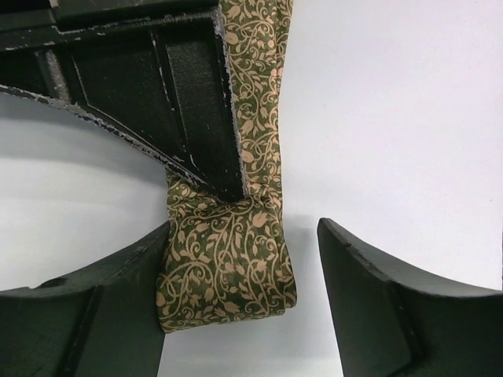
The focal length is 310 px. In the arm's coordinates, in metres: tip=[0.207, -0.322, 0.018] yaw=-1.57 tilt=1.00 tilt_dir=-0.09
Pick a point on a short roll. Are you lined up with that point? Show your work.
Short roll: pixel (228, 275)
Where the gripper would land, going straight down: (250, 227)
Offset right in the picture ≈ -0.012 m
Offset up in the picture ≈ -0.018 m
Picture right, in the arm's axes = (cos(yaw), sin(yaw)) = (cos(-1.57), sin(-1.57)) = (0.001, -1.000)
Picture up, in the arm's axes = (-sin(yaw), cos(yaw)) = (1.000, 0.001)
Move = offset right * picture right + offset up * picture up = -0.012 * (0.001, -1.000) + (-0.018) * (1.000, 0.001) = (-0.018, 0.012) m
Target = tip + move = (0.207, -0.322) + (-0.018, 0.012) = (0.189, -0.310) m
Distance to move = sqrt((-0.018)^2 + 0.012^2) = 0.022 m
Lined up (within 0.02 m)? 0.022 >= 0.02, so no
